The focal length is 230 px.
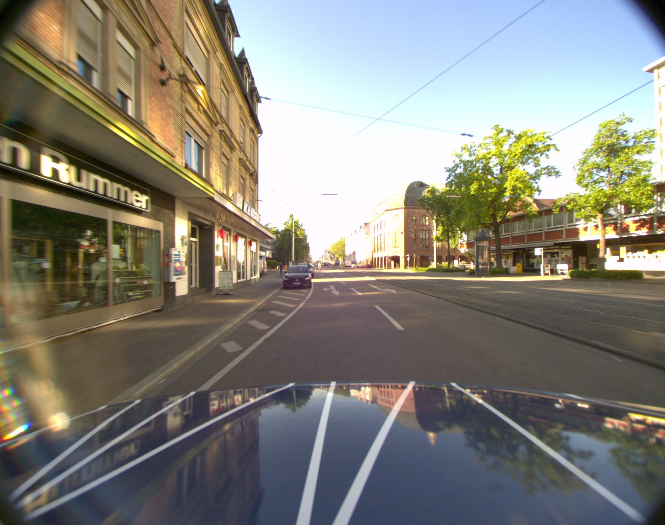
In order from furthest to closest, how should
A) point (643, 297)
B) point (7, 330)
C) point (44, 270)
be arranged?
point (643, 297) > point (44, 270) > point (7, 330)

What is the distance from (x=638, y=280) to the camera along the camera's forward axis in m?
17.7

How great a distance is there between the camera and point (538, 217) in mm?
29518

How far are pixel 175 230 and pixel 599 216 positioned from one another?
30596 mm

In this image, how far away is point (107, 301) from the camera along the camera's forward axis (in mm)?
5178

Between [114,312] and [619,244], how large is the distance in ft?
125

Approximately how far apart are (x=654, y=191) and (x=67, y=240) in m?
37.0

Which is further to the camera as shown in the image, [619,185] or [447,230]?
[447,230]

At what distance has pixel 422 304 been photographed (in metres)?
8.84

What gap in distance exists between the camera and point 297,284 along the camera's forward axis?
45.9 ft

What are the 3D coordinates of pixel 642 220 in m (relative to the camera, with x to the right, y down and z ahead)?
(26.86, -3.87, 20.34)

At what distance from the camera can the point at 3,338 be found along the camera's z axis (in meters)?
3.46

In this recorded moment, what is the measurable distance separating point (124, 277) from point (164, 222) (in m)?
1.89

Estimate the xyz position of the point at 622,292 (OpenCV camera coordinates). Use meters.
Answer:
(15.16, 1.45, 12.26)

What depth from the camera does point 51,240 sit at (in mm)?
6385

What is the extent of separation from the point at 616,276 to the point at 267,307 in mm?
26099

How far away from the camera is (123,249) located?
23.0 feet

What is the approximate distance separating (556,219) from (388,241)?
125 feet

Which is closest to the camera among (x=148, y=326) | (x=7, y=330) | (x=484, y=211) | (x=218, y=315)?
(x=7, y=330)

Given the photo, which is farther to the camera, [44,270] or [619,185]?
[619,185]

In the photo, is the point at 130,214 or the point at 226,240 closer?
the point at 130,214

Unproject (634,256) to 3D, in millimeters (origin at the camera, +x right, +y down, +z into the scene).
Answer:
(28677, -859, 22285)

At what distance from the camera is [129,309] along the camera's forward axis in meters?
5.73
